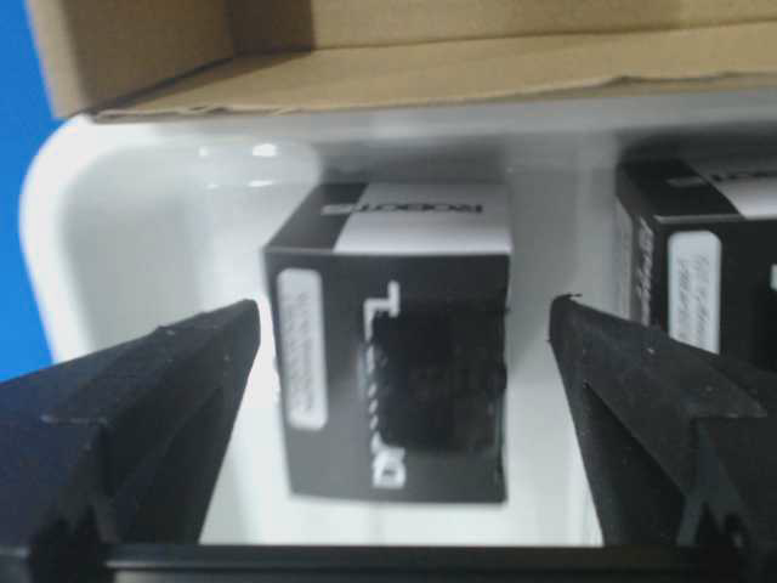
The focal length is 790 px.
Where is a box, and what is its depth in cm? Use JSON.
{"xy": [390, 273], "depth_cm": 14.2}
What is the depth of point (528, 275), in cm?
19.9
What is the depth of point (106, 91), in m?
0.129
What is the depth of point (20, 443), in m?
0.085
